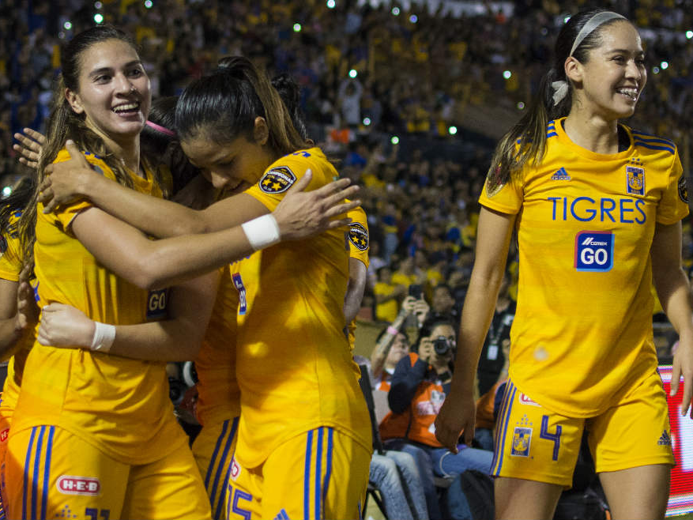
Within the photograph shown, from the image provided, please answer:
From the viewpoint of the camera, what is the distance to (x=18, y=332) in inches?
136

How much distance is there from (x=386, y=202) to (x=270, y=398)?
14.8m

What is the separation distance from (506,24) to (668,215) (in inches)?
1039

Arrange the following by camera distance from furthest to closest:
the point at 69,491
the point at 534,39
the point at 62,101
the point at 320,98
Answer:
the point at 534,39 > the point at 320,98 > the point at 62,101 > the point at 69,491

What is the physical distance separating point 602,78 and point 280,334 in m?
1.56

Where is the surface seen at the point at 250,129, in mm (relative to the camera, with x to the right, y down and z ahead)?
(-293, -400, 2820)

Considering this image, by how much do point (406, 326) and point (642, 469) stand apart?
18.4 ft

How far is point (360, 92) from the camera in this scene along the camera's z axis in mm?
20599

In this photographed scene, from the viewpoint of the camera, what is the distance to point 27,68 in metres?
14.7

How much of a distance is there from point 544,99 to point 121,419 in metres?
2.00

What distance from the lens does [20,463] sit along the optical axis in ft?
8.37

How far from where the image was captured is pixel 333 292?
9.14ft

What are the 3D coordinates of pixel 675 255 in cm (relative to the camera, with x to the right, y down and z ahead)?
(125, -2, 355)

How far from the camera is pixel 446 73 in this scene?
25.1 m

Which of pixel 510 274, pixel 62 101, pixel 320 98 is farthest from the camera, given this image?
pixel 320 98

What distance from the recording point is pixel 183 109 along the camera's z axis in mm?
2829

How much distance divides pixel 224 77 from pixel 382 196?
588 inches

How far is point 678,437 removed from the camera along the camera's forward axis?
19.5 ft

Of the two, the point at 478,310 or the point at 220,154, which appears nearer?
the point at 220,154

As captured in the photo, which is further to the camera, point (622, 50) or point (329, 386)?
point (622, 50)

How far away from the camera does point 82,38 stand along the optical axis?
2.97 meters

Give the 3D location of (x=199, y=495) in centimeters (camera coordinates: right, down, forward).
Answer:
(-44, 70, 272)

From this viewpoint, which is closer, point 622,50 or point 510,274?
point 622,50
